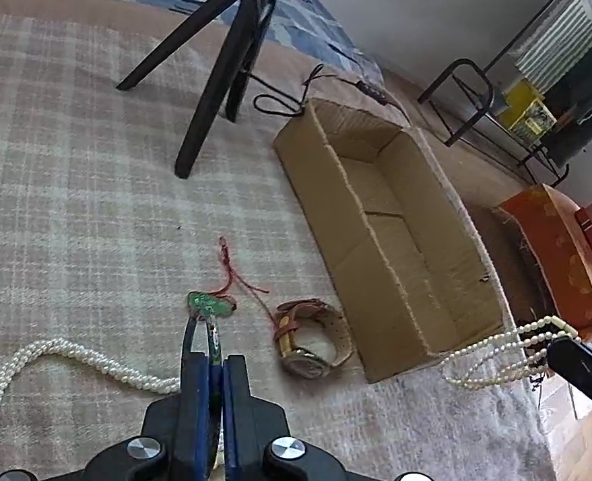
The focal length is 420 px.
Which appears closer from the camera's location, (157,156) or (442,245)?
(157,156)

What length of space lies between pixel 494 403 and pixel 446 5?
2040 millimetres

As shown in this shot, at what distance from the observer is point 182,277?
0.878 feet

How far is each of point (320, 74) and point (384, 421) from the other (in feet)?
1.618

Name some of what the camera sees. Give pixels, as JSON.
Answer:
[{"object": "thin blue bangle", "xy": [201, 331]}, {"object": "brown-strap watch", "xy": [312, 338]}]

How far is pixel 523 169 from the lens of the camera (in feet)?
9.461

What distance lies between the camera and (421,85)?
7.372 ft

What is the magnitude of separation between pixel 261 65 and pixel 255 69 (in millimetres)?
22

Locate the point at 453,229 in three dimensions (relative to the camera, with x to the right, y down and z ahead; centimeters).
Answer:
(17.5, -1.4, 43.7)

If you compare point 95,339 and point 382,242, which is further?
point 382,242

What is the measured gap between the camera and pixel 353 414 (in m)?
0.291

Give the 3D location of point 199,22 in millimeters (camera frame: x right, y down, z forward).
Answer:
(-70, -179, 299)

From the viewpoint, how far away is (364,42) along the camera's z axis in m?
1.916

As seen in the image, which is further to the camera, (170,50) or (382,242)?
(382,242)

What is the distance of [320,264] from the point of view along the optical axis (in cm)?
35.4

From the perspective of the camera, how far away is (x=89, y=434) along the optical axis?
18.0 centimetres

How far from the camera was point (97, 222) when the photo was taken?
251 mm

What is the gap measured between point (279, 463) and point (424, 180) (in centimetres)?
43.3
